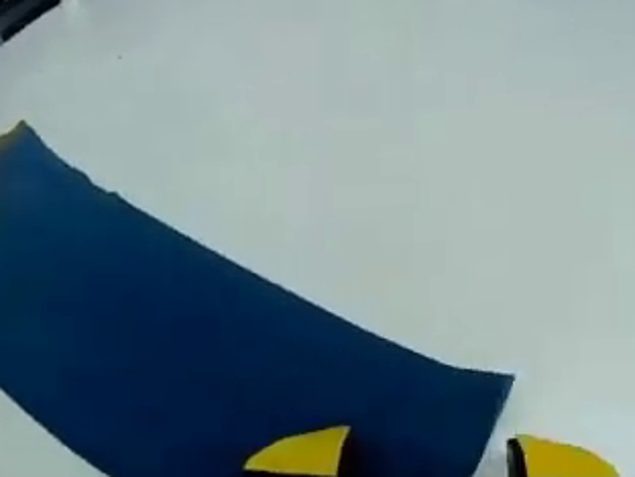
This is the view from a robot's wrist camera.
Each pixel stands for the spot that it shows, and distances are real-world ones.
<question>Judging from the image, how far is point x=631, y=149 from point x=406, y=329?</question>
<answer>0.181m</answer>
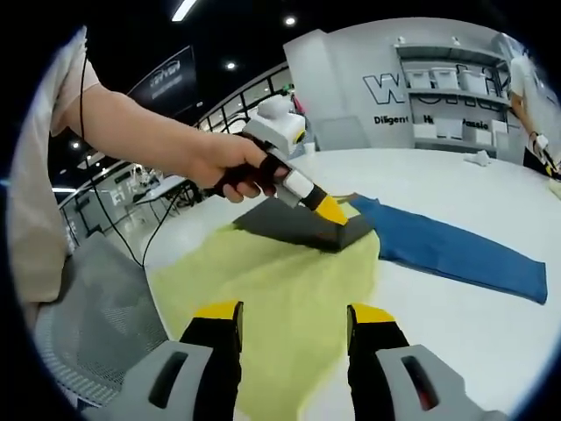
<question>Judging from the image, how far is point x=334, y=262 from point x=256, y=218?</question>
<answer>0.226m</answer>
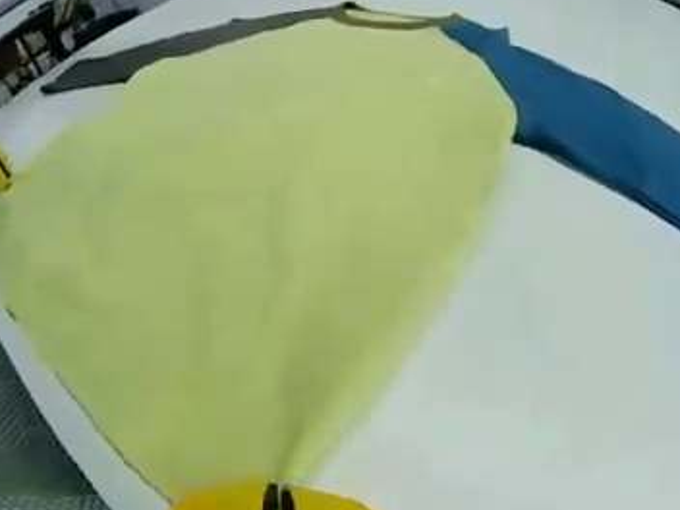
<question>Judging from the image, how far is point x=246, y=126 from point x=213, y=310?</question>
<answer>0.136m</answer>
